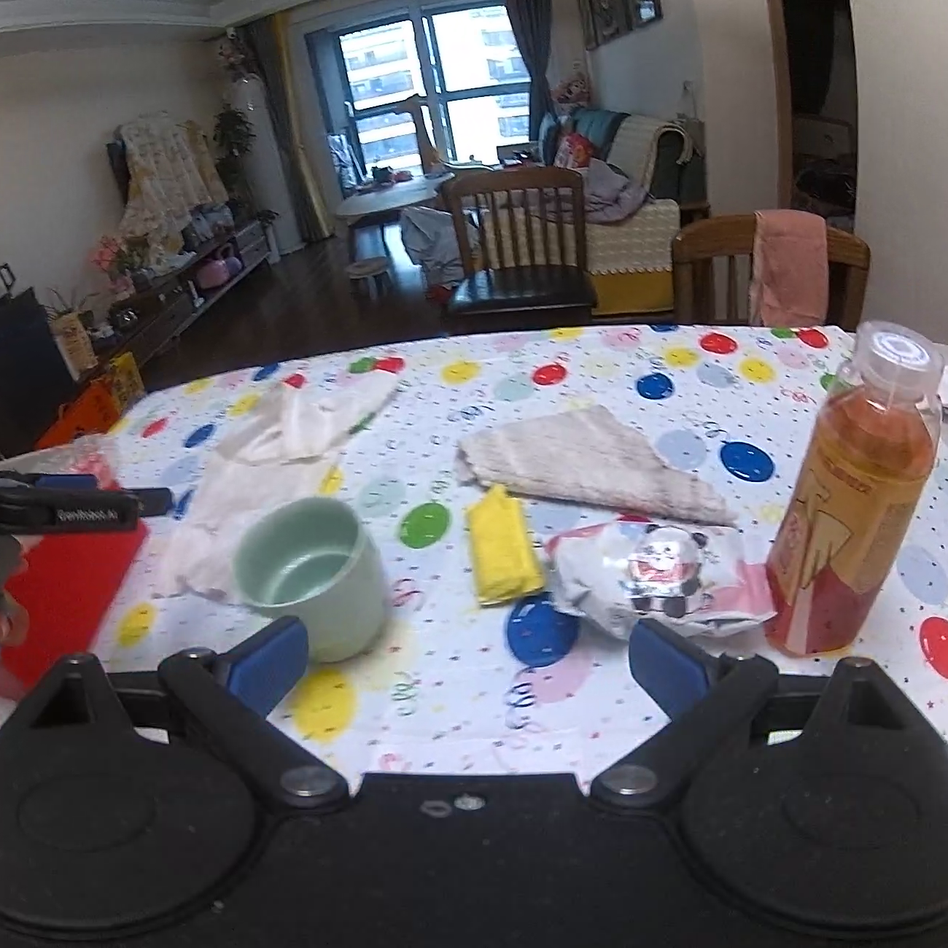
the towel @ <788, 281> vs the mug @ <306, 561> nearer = mug
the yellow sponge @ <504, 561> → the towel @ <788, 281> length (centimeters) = 91
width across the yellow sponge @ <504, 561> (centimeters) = 4
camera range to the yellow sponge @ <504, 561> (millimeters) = 340
